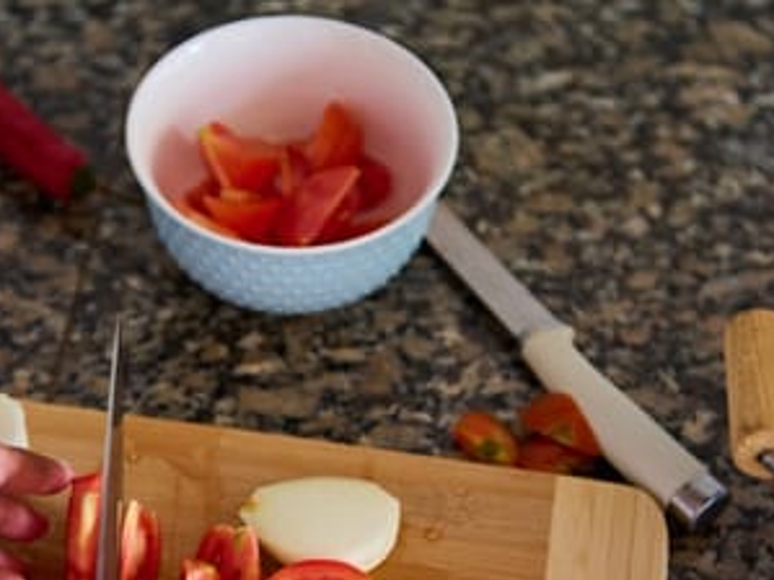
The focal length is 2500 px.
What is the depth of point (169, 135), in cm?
109.1
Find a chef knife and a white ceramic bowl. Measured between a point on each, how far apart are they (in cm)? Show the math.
Chef knife: pixel (107, 542), depth ≈ 89.1 cm
White ceramic bowl: pixel (288, 110), depth ≈ 111.2 cm
Gap across the image ≈ 19.6 cm
Depth gap = 111.2 − 89.1 = 22.1 cm
Straight-line distance = √(gap across the image² + depth gap²) = √(19.6² + 22.1²) = 29.5 cm
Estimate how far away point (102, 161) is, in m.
1.162
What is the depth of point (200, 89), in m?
1.092
